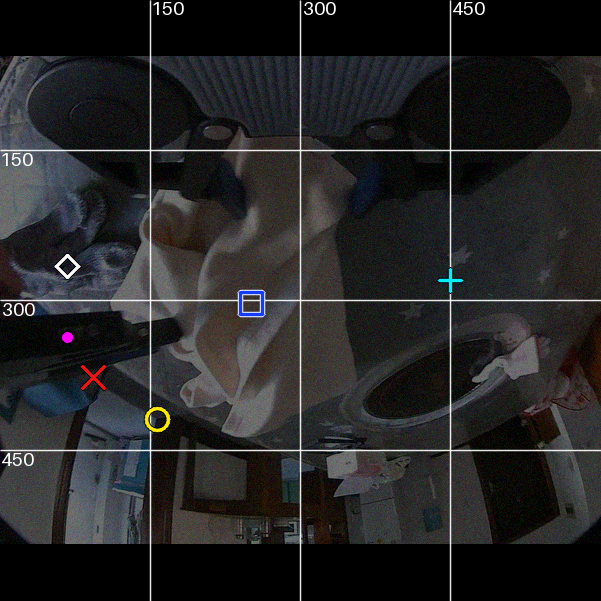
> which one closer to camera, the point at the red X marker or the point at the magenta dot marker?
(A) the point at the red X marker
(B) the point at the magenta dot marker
(B)
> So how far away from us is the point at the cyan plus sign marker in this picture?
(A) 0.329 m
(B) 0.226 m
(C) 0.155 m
(B)
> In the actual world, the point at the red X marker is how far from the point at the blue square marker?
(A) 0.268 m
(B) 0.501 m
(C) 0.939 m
(C)
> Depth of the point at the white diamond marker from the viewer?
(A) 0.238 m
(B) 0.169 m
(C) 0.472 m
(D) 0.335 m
(B)
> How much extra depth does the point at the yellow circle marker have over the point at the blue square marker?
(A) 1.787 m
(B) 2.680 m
(A)
